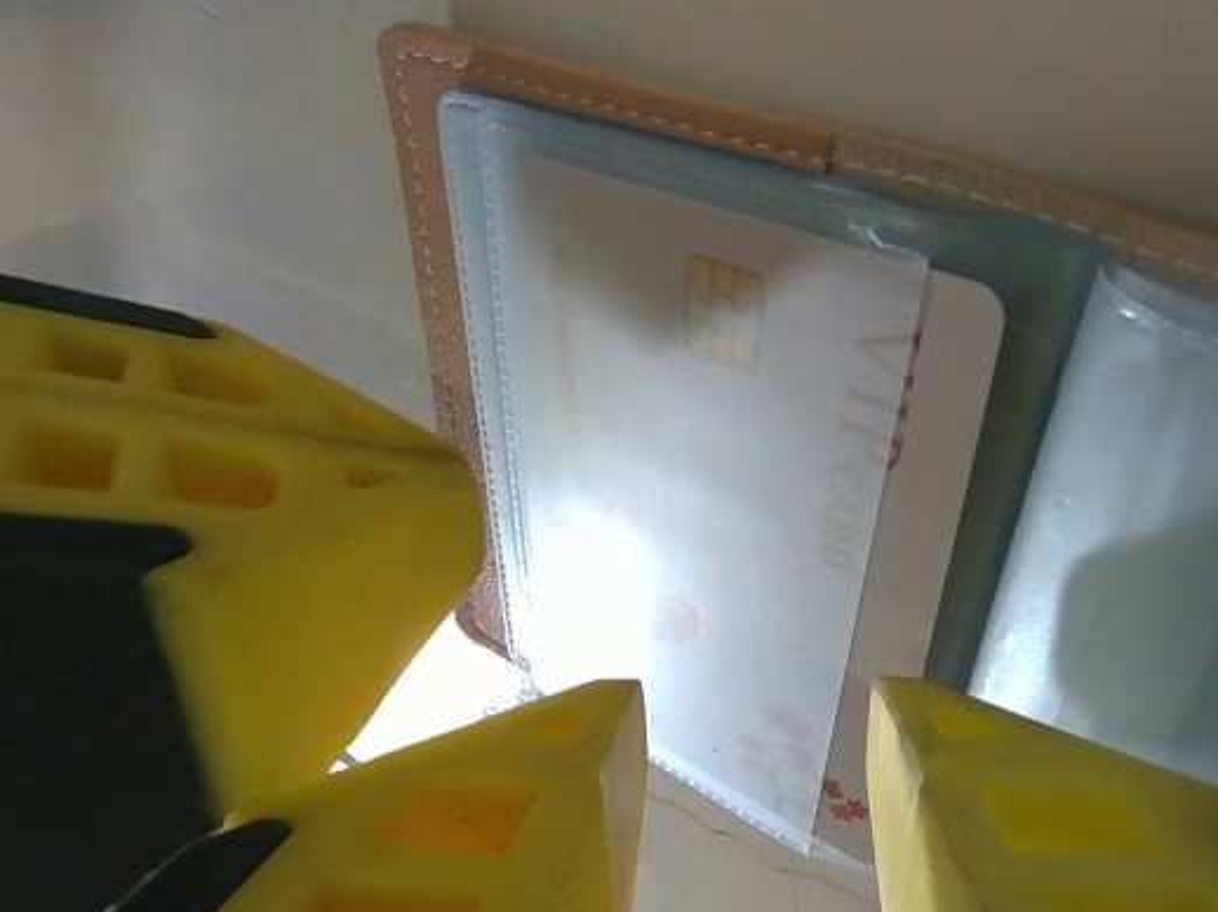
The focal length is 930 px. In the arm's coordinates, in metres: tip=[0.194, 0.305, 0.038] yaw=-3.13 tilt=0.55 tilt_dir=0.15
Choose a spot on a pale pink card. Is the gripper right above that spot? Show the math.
Pale pink card: at (730, 466)
Where the gripper would land: (836, 622)
Offset right in the image: about -0.014 m
Offset up in the image: about 0.016 m
Image right, in the arm's axes = (cos(yaw), sin(yaw)) = (cos(-3.13), sin(-3.13)) = (-1.000, -0.012)
Image up, in the arm's axes = (-sin(yaw), cos(yaw)) = (0.012, -1.000)
Move = offset right * image right + offset up * image up = -0.014 * (-1.000, -0.012) + 0.016 * (0.012, -1.000) = (0.014, -0.016) m
New position = tip + move = (0.194, 0.305) + (0.014, -0.016) = (0.208, 0.289) m
Distance to move = sqrt(0.014^2 + (-0.016)^2) = 0.021 m
Lined up (within 0.02 m)? 0.021 >= 0.02, so no
